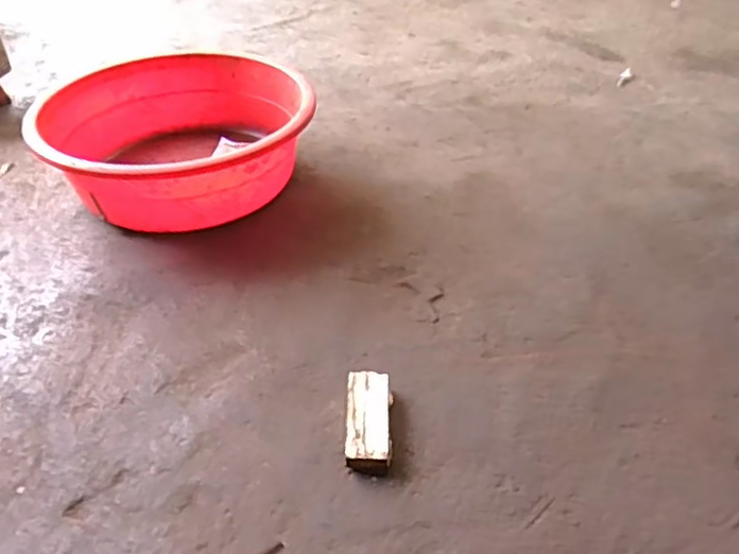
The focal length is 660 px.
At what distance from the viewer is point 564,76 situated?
1.839 m

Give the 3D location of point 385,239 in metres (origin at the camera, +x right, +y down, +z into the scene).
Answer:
(0.032, -0.074, 1.303)

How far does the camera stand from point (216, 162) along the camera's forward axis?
1228 millimetres

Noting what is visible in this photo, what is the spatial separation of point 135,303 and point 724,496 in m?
0.967

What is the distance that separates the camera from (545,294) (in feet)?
3.823

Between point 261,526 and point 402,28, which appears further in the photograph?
point 402,28

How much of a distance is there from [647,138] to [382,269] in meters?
0.778

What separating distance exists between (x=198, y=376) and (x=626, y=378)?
2.192ft

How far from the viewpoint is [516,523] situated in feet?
2.745

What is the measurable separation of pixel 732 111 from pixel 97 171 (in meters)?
1.475

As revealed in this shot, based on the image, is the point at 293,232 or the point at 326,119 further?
the point at 326,119

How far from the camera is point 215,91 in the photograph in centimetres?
160.5

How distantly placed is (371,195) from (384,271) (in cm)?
25.1

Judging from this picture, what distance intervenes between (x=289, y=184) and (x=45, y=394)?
654 millimetres

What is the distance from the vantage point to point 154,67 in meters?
1.609

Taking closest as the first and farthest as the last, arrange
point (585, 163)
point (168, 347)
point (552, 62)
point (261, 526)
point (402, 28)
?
point (261, 526)
point (168, 347)
point (585, 163)
point (552, 62)
point (402, 28)

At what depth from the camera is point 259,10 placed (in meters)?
2.373

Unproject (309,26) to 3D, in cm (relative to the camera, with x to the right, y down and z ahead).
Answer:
(-20.2, -84.4, 222.6)

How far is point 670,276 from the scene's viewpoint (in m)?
1.176

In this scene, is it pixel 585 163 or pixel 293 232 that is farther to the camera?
pixel 585 163

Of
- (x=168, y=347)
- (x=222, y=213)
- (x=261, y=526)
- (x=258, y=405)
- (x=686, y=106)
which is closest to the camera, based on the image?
(x=261, y=526)

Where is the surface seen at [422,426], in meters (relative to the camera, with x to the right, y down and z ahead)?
(0.076, 0.215, 0.956)

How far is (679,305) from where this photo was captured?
3.699 feet
